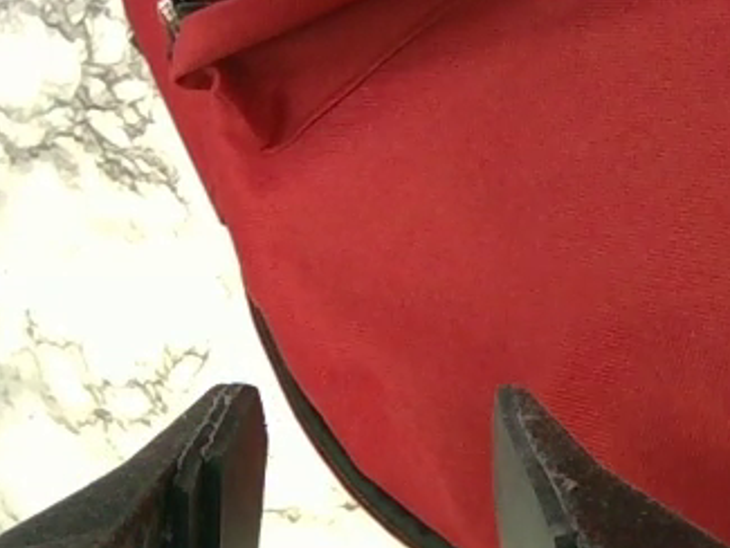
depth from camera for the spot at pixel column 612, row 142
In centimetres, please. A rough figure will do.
24 centimetres
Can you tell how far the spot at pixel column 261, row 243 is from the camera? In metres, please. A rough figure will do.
0.30 metres
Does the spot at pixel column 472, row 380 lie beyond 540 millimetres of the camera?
No
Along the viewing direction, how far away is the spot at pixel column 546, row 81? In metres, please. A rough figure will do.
0.26 metres
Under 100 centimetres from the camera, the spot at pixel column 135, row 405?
Yes
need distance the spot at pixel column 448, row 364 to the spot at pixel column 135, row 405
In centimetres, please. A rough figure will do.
23 centimetres
